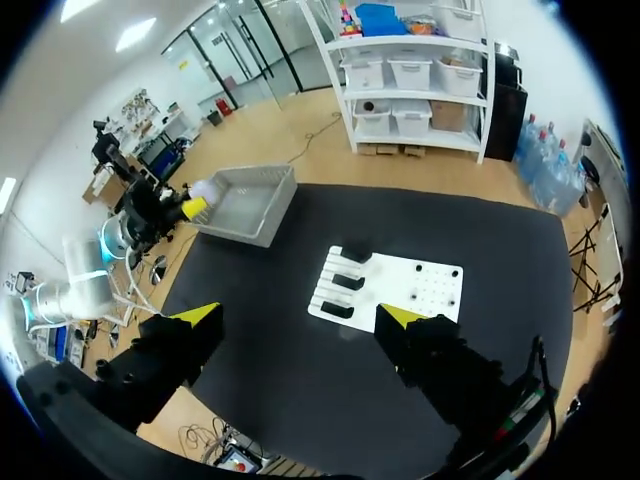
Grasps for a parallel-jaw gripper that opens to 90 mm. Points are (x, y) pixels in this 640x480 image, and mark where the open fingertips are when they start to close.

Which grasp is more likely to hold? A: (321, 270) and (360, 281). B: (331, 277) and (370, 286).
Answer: B

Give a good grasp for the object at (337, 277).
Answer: [[329, 279], [370, 290]]

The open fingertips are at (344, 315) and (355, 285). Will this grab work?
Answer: No

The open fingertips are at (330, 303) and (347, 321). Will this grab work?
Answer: No

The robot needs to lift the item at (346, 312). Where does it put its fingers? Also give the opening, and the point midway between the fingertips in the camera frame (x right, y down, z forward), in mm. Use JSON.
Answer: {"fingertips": [[335, 322], [342, 302]], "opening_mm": 41, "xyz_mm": [60, 150, 380]}

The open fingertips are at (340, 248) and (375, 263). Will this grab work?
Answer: Yes

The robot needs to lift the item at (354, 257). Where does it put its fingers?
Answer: [[353, 267], [360, 248]]

